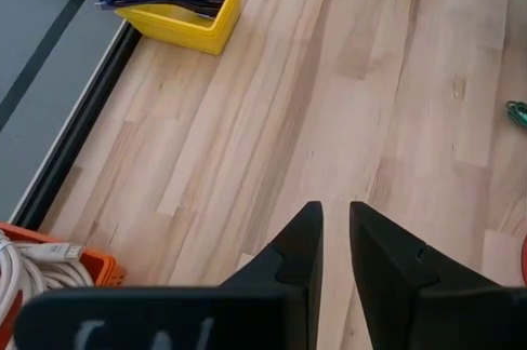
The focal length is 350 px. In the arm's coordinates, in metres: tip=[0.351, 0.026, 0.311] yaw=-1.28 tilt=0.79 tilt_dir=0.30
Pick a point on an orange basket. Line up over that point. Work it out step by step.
Orange basket: pixel (106, 272)
Going straight down, the gripper lands at: (318, 293)
Gap right in the image ~ -0.211 m
Gap up in the image ~ 0.014 m
Image right, in the arm's axes = (cos(yaw), sin(yaw)) = (cos(-1.28), sin(-1.28)) = (0.287, -0.958)
Image up, in the arm's axes = (-sin(yaw), cos(yaw)) = (0.958, 0.287)
Move = gap right * image right + gap up * image up = -0.211 * (0.287, -0.958) + 0.014 * (0.958, 0.287) = (-0.047, 0.206) m
Goal = tip + move = (0.351, 0.026) + (-0.047, 0.206) = (0.304, 0.232) m
Length of the move = sqrt((-0.047)**2 + 0.206**2) = 0.211 m
Already lined up (within 0.02 m)? 0.211 >= 0.02, so no
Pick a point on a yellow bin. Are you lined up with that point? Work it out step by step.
Yellow bin: pixel (169, 24)
Going straight down, the gripper lands at: (318, 293)
Gap right in the image ~ -0.193 m
Gap up in the image ~ 0.327 m
Image right, in the arm's axes = (cos(yaw), sin(yaw)) = (cos(-1.28), sin(-1.28)) = (0.287, -0.958)
Image up, in the arm's axes = (-sin(yaw), cos(yaw)) = (0.958, 0.287)
Move = gap right * image right + gap up * image up = -0.193 * (0.287, -0.958) + 0.327 * (0.958, 0.287) = (0.258, 0.279) m
Goal = tip + move = (0.351, 0.026) + (0.258, 0.279) = (0.609, 0.305) m
Length of the move = sqrt(0.258**2 + 0.279**2) = 0.380 m
Lined up (within 0.02 m)? 0.380 >= 0.02, so no
